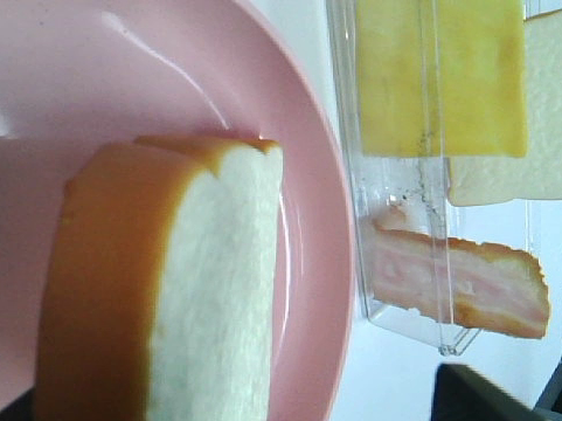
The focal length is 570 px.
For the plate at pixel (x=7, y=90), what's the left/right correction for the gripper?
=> 6.4 cm left, more or less.
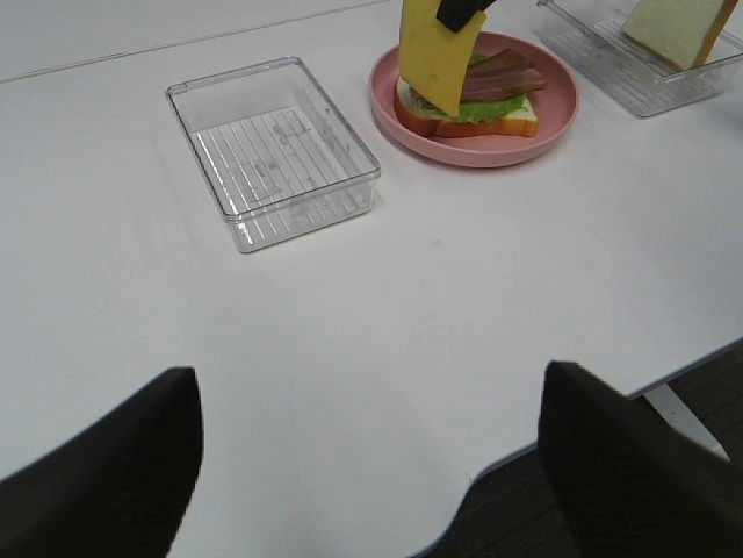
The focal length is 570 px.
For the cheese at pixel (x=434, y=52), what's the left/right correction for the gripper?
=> 6.3 cm right, more or less.
